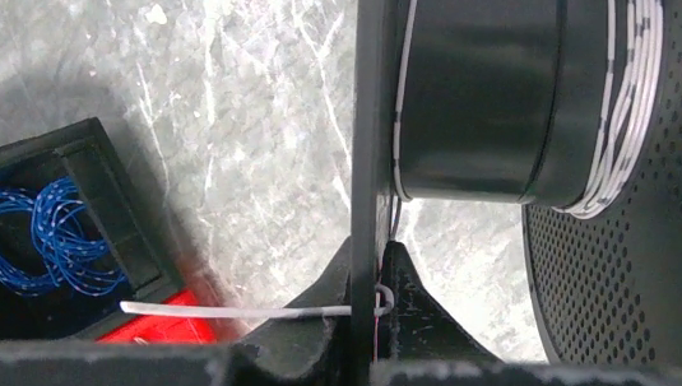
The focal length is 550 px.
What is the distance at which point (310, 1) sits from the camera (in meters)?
0.304

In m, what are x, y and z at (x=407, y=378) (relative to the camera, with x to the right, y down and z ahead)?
(0.004, 0.011, 0.033)

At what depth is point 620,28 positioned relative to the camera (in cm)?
12.3

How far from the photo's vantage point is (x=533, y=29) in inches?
4.99

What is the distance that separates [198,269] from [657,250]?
32.9 cm

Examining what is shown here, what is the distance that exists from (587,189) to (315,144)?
21.3 cm

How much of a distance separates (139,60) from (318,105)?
11.8 cm

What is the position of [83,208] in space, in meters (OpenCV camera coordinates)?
(-0.170, 0.010, 0.386)

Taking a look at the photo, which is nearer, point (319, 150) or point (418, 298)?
point (418, 298)

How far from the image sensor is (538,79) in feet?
0.421

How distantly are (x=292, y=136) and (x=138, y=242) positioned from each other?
0.389ft

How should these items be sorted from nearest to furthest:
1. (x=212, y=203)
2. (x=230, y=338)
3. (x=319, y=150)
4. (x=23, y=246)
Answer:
(x=319, y=150), (x=212, y=203), (x=230, y=338), (x=23, y=246)

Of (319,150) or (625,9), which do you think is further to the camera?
(319,150)

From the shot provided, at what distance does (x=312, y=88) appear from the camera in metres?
0.322

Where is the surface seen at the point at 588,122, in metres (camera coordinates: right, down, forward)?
(0.061, -0.017, 0.129)

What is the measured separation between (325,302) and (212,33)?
268 mm

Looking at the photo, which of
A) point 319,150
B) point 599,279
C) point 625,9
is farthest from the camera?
point 319,150

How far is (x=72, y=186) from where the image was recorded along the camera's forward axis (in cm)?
38.6

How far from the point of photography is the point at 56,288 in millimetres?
438

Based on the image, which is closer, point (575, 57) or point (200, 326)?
point (575, 57)

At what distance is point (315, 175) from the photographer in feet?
1.120

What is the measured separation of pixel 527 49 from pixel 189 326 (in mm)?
308

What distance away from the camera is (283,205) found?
0.356 m
